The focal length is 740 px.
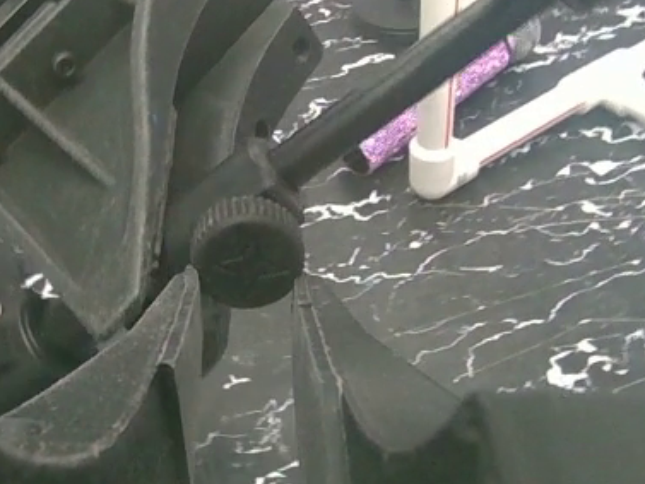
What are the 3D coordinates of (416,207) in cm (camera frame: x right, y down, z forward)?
(6.9, -2.6, 56.7)

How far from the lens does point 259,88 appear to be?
8.31 inches

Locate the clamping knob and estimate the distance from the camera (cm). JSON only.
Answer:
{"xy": [247, 250], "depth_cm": 14.8}

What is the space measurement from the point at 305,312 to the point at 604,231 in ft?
1.52

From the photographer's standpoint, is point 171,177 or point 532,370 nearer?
point 171,177

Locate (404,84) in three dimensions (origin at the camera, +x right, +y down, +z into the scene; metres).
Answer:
(0.017, -0.033, 0.154)

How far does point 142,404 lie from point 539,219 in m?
0.50

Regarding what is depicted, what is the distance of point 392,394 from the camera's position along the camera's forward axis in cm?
8.6

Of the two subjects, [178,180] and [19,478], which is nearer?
[19,478]

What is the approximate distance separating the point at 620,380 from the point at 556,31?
0.39m

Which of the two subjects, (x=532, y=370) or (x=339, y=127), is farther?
(x=532, y=370)

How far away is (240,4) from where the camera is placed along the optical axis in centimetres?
21.6

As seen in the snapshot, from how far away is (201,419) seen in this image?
0.45 m

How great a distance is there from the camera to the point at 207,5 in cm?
20.8

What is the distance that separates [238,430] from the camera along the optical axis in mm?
446

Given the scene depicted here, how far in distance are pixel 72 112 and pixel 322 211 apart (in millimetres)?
394

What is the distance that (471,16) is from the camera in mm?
149

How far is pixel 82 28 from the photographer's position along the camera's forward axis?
186mm
